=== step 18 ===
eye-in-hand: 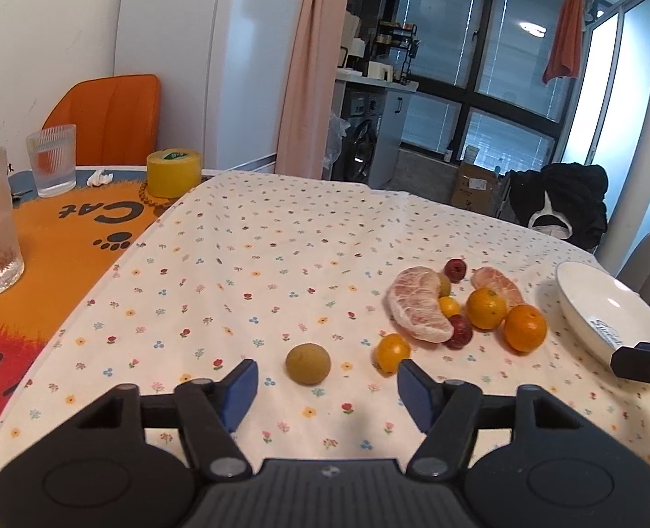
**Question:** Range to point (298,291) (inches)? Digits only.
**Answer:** 9.9

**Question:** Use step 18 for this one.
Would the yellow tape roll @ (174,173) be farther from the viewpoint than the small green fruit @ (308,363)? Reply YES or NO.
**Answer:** YES

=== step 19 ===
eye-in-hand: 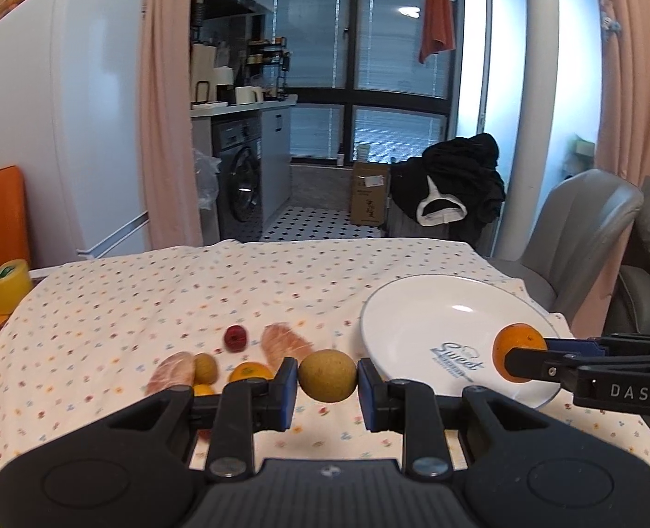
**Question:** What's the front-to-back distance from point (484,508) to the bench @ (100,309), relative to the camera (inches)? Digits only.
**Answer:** 12.4

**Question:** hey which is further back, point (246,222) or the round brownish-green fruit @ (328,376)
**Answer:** point (246,222)

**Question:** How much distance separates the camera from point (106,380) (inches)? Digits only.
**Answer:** 10.3

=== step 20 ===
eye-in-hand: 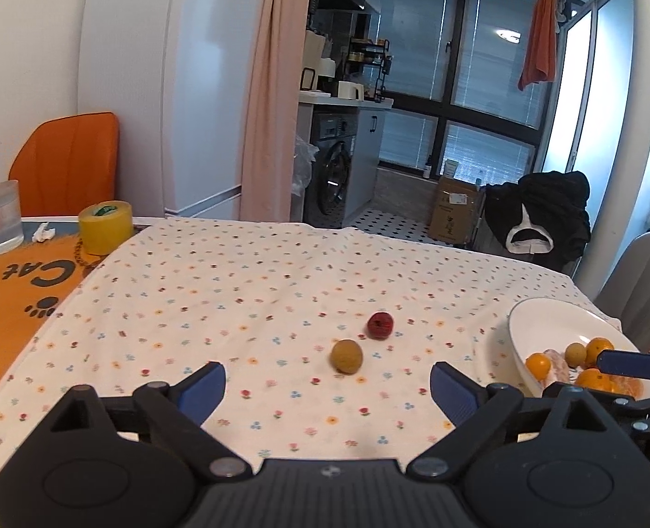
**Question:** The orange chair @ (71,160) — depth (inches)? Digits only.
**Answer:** 31.4

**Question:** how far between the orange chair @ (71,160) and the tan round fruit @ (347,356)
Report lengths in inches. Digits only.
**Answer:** 40.1

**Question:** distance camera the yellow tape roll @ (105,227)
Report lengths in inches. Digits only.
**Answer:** 14.9

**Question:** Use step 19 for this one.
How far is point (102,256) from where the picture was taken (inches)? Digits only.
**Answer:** 35.1

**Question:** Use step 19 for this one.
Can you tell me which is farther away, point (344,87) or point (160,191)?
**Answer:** point (344,87)

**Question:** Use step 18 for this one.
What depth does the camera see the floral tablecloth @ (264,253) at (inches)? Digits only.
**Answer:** 11.3

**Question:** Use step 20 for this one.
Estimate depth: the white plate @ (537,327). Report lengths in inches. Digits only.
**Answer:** 12.5

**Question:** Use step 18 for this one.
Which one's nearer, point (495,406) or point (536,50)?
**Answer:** point (495,406)

